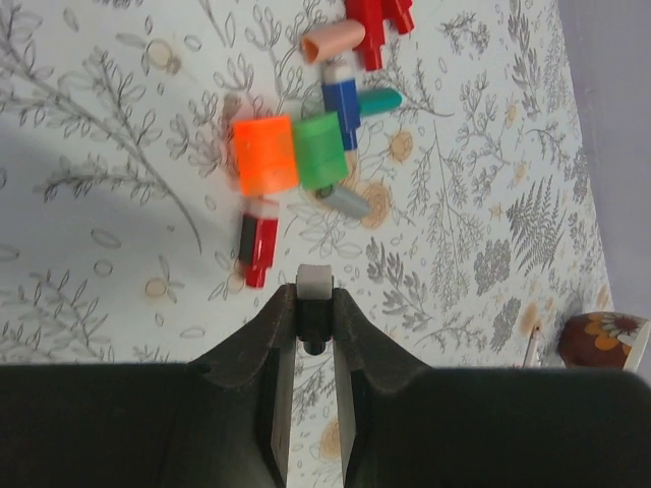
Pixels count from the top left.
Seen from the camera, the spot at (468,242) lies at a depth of 32 centimetres.
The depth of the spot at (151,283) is 16 centimetres.
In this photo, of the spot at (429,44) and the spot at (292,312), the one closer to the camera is the spot at (292,312).
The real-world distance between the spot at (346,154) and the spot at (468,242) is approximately 16 centimetres.
